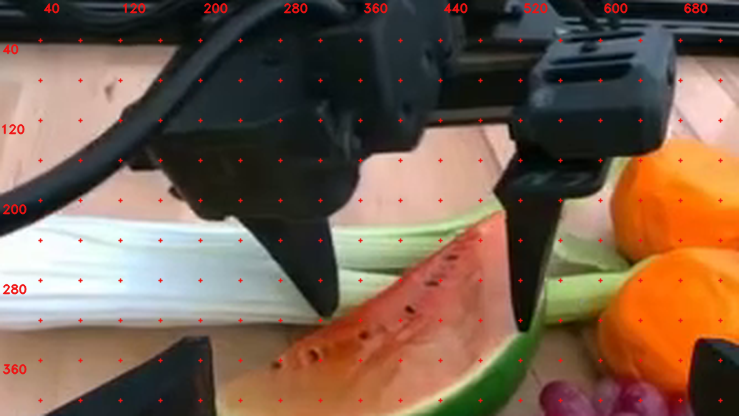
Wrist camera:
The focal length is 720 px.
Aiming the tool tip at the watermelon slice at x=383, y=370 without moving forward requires 1.6 cm to the left and 8.1 cm down.
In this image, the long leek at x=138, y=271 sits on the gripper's left.
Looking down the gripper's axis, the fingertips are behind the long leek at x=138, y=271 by 16.8 cm.
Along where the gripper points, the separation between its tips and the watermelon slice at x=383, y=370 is 13.4 cm.
